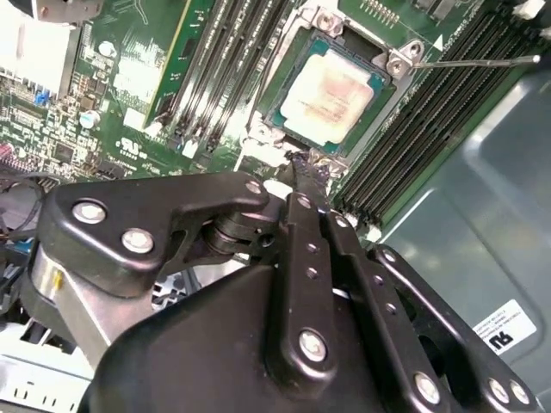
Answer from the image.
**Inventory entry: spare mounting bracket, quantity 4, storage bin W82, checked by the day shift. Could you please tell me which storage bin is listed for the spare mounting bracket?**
The spare mounting bracket is listed in storage bin W82.

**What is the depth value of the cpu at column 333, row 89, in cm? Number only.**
19.0

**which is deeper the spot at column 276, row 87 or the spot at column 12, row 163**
spot at column 12, row 163

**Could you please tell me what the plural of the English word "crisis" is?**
The plural of "crisis" is "crises".

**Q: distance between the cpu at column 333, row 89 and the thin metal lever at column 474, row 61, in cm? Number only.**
7.0

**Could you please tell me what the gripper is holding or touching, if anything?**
The gripper does not visibly hold anything, though its tips are close to the lower edge of the processor socket.

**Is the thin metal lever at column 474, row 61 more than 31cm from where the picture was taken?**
No.

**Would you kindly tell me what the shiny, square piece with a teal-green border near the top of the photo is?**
A computer processor (CPU).

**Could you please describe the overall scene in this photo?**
A black mechanical gripper reaches over a green circuit board inside a metal computer chassis. A square metallic processor sits in its socket near the top, with rows of dark memory slots on either side. A white label is visible on the grey metal surface at the lower right.

